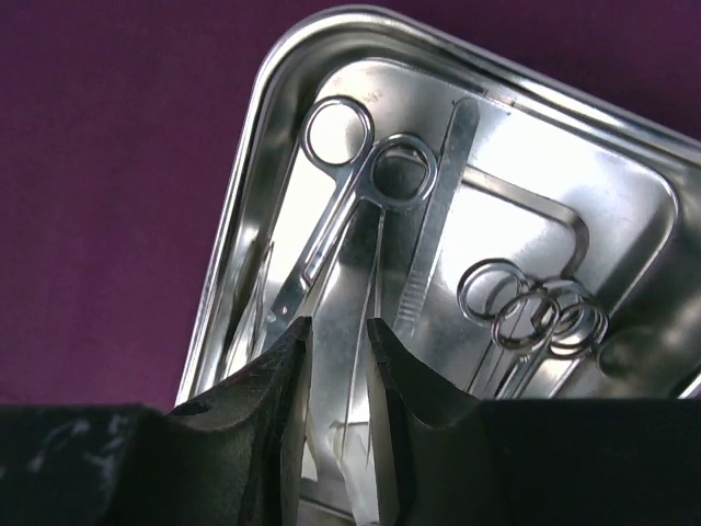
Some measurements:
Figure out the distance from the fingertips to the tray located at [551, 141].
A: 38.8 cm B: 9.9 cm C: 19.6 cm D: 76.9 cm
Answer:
B
